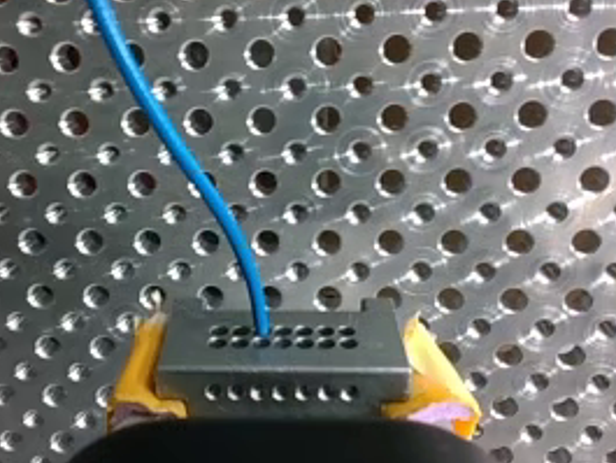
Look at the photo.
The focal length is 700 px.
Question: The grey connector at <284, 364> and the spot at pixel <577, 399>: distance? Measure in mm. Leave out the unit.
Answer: 165

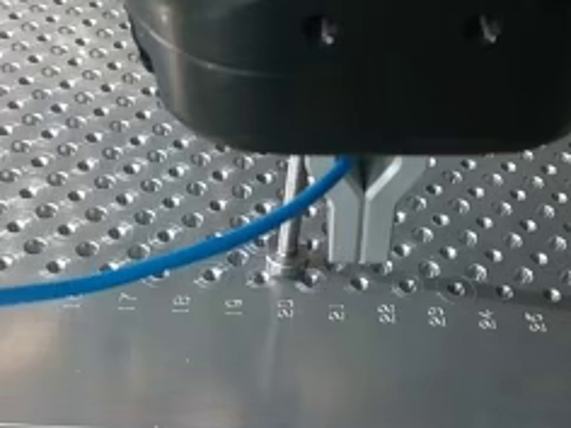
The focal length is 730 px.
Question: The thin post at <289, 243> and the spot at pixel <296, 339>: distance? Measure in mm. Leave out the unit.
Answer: 39

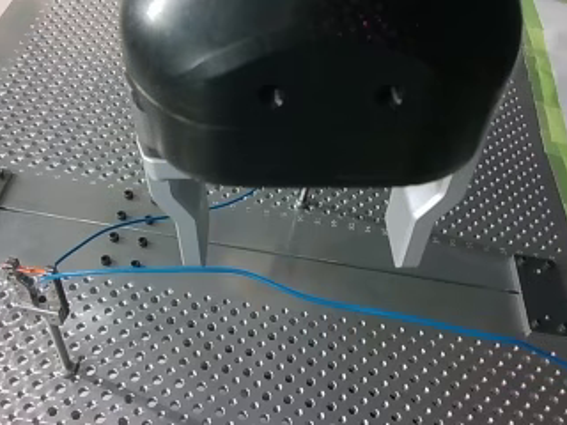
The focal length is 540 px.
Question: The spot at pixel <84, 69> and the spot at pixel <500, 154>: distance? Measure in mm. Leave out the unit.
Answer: 573

